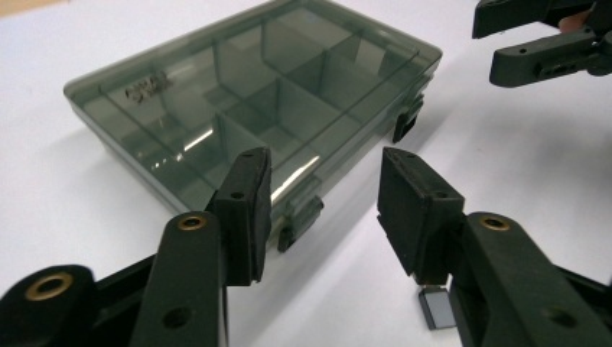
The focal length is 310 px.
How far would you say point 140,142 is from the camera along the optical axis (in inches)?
5.86

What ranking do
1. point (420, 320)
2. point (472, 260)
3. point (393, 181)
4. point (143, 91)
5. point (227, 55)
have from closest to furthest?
point (472, 260) < point (393, 181) < point (420, 320) < point (143, 91) < point (227, 55)

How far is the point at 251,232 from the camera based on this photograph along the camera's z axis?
0.257ft

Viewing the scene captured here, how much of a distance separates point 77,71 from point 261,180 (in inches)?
9.30

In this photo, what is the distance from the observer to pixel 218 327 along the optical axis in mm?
48

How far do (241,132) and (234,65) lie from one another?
77 mm

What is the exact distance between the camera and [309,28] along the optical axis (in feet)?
0.838

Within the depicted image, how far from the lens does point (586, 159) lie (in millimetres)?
248

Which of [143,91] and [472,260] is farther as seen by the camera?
[143,91]

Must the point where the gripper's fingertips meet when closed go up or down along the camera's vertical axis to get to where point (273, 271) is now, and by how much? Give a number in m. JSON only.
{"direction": "down", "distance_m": 0.044}

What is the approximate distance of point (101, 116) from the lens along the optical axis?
0.161 m

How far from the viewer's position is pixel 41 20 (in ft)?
0.900

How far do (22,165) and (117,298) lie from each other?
176 millimetres

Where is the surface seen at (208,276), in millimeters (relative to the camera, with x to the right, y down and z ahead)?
(-18, 19, 58)

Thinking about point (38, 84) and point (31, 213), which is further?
point (38, 84)

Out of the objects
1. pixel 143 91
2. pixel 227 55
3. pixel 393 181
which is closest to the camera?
pixel 393 181

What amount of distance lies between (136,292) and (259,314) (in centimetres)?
9.1

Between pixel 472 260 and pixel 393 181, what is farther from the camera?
pixel 393 181

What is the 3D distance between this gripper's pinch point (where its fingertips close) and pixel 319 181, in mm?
32

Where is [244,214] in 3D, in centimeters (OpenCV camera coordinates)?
(-1.4, 1.0, 7.5)

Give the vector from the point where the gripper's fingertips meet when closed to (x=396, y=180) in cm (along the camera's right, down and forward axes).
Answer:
(1.7, -0.5, -2.0)

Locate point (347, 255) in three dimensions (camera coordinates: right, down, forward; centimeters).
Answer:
(2.4, 4.5, 17.3)

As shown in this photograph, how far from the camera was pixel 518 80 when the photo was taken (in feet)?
0.534

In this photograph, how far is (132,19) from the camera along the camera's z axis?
0.293 metres

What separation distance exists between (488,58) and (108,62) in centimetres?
36.3

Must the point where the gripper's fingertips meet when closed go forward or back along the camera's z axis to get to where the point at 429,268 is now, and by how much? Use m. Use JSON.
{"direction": "back", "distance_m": 0.031}

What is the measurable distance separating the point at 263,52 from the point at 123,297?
0.755 feet
